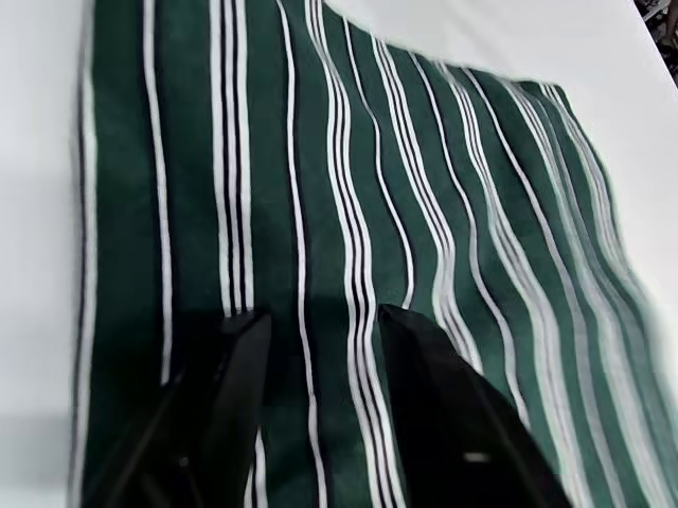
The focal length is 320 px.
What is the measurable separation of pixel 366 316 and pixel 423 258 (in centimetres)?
4.3

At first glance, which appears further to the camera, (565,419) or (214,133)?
(565,419)

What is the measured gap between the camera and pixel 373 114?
0.152 m

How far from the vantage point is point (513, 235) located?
0.570 feet

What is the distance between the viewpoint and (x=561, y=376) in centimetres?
16.0

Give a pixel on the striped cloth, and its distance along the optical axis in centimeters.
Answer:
[350,159], 13.7 centimeters

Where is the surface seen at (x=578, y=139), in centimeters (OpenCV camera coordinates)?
(17.0, -9.6, 22.6)

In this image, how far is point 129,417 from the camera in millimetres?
86

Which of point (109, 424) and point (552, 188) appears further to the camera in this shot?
point (552, 188)

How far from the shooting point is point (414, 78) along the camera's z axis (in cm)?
17.3

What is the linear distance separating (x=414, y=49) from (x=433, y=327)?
0.570 feet

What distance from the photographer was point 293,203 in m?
0.119

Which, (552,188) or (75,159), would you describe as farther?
(552,188)

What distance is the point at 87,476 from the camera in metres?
0.089

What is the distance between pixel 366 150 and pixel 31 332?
13.3 cm

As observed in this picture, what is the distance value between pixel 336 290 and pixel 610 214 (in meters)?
0.216

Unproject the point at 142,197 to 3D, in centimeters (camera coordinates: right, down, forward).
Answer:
(-6.0, -2.4, 9.9)

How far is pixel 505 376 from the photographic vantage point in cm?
14.3
